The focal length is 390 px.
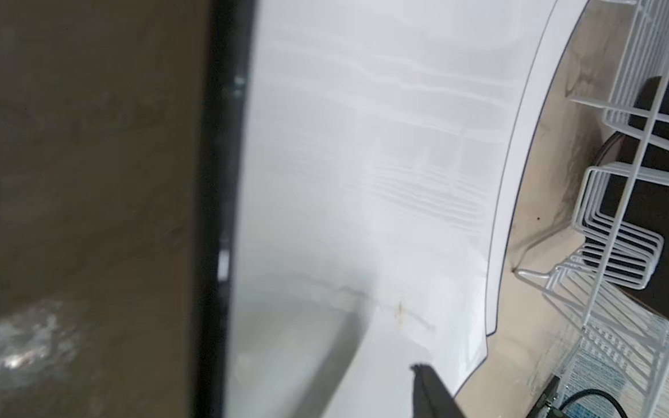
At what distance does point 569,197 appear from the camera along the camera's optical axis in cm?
42.6

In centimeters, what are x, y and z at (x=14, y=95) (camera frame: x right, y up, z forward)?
(-6.4, 2.2, 7.5)

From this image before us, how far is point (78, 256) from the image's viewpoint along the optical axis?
0.310ft

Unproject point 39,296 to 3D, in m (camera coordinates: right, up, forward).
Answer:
(-0.069, -0.019, 0.092)

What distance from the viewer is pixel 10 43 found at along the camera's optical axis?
0.07m

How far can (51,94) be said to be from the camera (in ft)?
0.26

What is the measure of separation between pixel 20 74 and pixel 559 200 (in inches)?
17.14

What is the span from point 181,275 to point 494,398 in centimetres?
46.7

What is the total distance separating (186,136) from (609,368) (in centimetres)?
112.7

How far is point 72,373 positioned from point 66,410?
10 millimetres

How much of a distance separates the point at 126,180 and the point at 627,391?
3.767 feet

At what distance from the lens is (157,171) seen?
0.10 m

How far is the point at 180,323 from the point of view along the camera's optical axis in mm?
122

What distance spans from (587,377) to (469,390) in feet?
2.57

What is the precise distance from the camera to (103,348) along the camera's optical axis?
0.11 meters

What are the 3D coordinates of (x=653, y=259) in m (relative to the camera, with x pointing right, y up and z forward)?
(0.291, -0.041, 0.356)

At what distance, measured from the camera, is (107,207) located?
9.5 centimetres

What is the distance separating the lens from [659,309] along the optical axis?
1.217 ft
